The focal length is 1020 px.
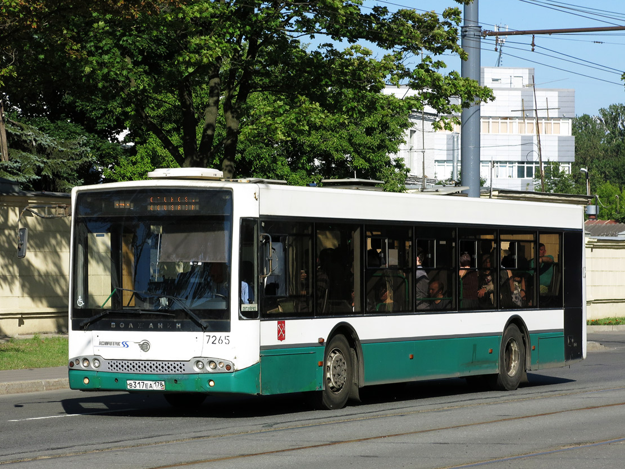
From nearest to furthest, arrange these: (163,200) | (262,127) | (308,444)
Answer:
(308,444), (163,200), (262,127)

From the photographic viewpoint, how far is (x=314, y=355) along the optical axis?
492 inches

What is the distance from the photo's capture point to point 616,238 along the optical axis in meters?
38.3

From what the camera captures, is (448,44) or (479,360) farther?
(448,44)

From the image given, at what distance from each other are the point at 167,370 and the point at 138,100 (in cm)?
1127

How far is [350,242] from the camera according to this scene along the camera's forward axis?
13.3 m

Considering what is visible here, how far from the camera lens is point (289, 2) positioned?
2042cm

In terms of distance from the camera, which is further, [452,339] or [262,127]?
[262,127]

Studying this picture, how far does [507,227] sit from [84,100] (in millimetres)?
11252

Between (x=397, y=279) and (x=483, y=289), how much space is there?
6.87ft

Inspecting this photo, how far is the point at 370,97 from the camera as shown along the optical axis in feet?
70.8

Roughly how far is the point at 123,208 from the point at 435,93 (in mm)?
11527

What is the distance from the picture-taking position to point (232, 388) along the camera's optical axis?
37.4 feet

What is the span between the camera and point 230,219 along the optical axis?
11682 mm

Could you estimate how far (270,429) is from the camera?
11.0 metres

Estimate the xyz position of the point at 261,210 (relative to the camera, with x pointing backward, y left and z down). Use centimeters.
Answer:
(-1195, 60, -28)

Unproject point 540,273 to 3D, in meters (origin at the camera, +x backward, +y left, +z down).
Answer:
(-16.59, -3.72, 0.63)

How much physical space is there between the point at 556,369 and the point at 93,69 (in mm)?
11060

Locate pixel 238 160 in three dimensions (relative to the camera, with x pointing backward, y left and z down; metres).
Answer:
(-40.04, 2.90, -2.90)

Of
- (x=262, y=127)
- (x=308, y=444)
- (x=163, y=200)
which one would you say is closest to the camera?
(x=308, y=444)

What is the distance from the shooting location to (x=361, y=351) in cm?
1321

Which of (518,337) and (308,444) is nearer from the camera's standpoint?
(308,444)

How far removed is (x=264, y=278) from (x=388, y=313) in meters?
2.51
